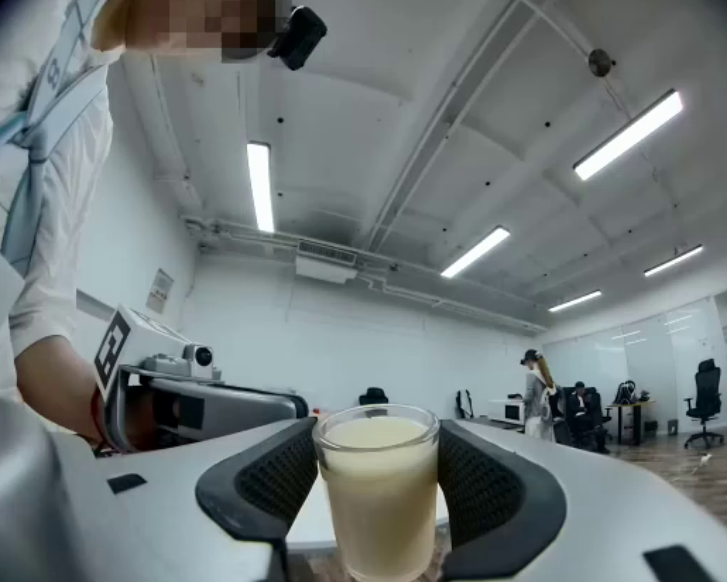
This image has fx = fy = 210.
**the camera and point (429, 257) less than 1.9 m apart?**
no

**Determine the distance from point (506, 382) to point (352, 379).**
roughly 3.69 m

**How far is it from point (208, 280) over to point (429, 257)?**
roughly 4.05 m

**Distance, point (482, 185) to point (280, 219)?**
roughly 2.95 m

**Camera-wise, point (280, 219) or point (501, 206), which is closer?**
point (501, 206)

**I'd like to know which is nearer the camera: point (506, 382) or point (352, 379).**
point (352, 379)

